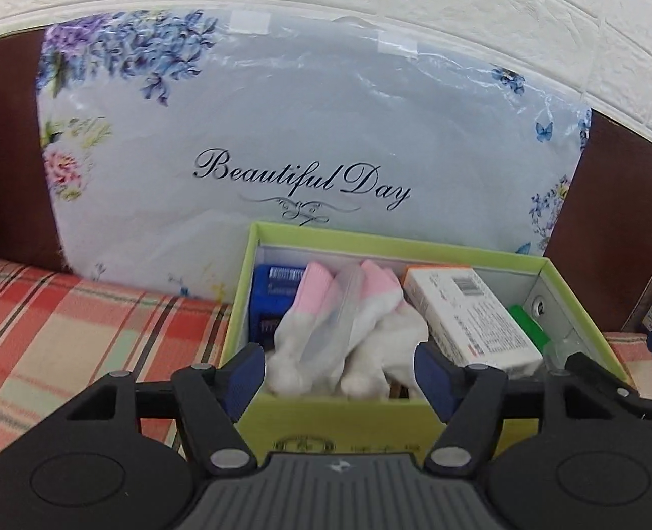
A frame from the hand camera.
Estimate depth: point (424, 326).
It's about 25.4 cm away.
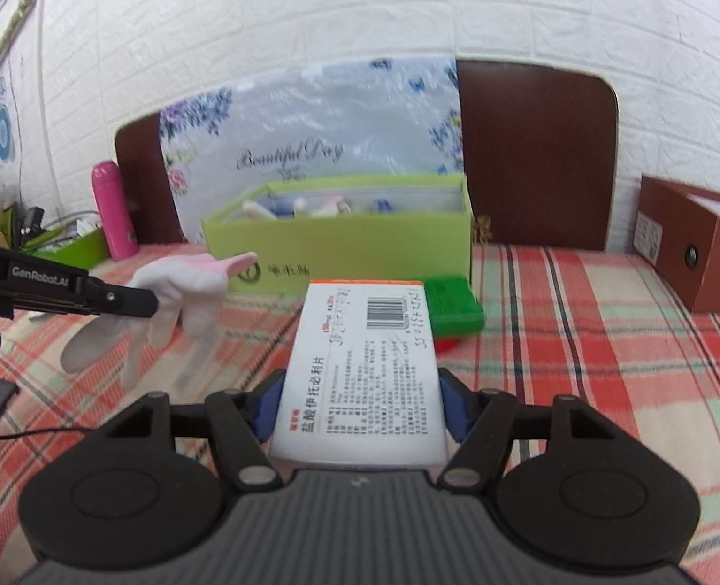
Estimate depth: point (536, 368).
It's about 24.4 cm away.
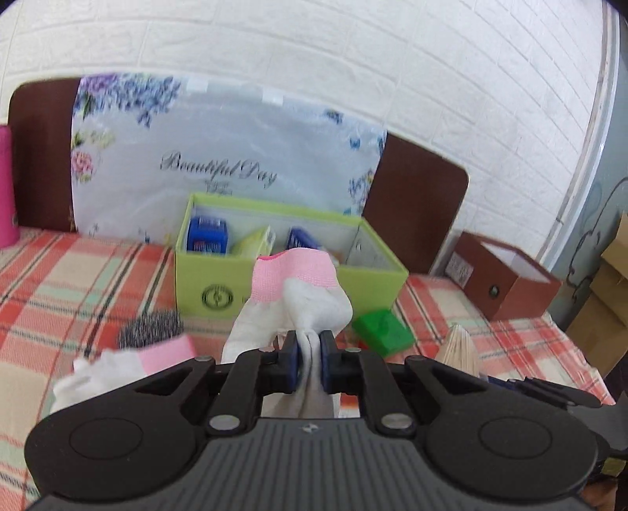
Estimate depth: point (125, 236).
It's about 40.8 cm away.
